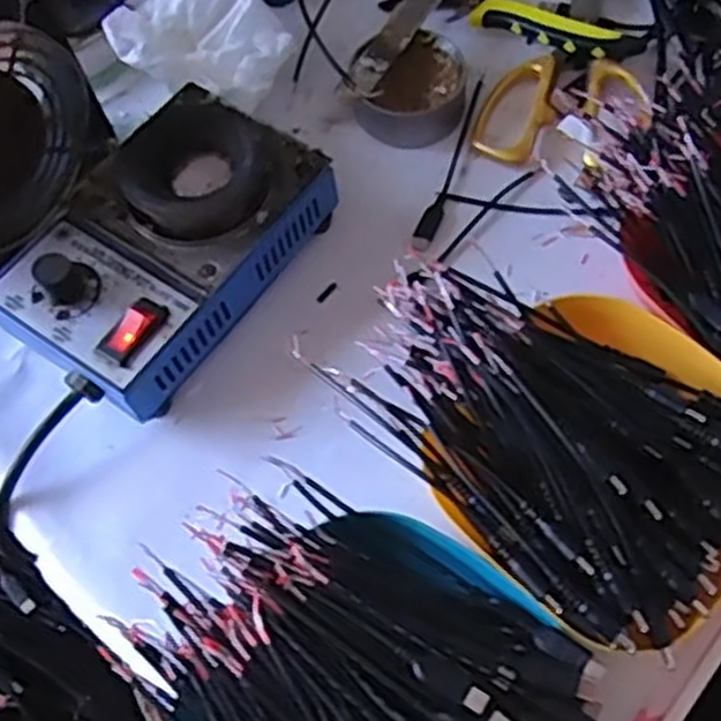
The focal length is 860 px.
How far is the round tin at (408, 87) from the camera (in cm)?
48.4
